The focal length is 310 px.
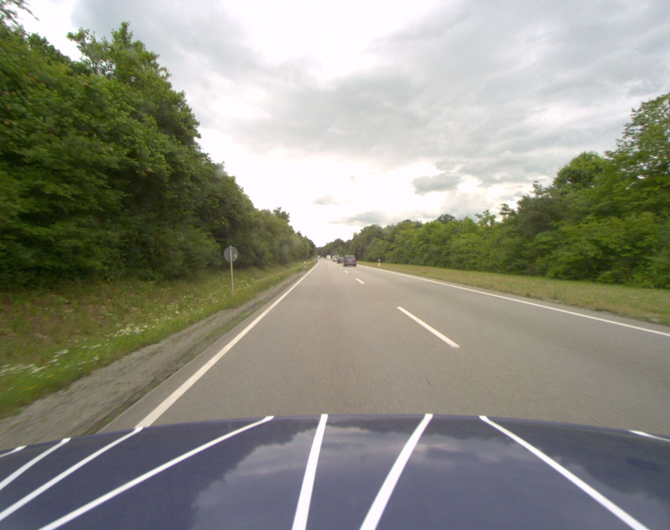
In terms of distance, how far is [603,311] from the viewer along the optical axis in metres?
7.94

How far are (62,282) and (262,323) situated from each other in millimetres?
5657

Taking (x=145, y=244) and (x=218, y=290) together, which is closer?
(x=145, y=244)

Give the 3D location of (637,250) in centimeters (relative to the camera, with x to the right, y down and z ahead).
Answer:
(1763, -84, 1863)

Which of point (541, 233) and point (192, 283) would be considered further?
point (541, 233)

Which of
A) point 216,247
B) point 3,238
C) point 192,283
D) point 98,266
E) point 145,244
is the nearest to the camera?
point 3,238

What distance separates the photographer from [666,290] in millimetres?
15803

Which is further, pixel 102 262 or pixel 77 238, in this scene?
pixel 102 262

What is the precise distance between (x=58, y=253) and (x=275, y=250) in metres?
28.2

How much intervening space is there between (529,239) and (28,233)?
114 ft

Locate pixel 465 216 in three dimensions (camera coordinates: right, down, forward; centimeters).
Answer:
(2173, -807, 5222)

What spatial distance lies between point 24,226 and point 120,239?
2457 mm

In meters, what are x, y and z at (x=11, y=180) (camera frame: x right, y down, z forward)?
(-7.20, -1.87, 6.59)

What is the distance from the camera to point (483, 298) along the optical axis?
36.8 feet

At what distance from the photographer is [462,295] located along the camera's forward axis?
12.2 metres

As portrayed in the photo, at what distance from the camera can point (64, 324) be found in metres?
6.94

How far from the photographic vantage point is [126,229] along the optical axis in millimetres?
10185

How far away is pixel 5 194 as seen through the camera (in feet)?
20.1

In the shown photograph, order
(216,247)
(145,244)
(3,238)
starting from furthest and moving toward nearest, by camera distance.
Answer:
(216,247)
(145,244)
(3,238)

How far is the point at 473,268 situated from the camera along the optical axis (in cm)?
3857

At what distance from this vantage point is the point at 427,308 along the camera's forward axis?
963 centimetres

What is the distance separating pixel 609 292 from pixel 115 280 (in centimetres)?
2167

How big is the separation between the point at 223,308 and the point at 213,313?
64 cm
